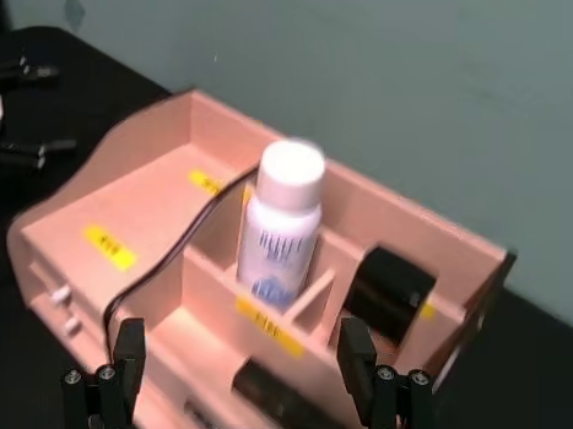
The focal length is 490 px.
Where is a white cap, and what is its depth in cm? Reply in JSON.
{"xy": [292, 163], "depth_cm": 25.6}
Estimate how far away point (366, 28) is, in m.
0.459
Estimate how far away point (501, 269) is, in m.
0.276
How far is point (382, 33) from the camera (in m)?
0.449
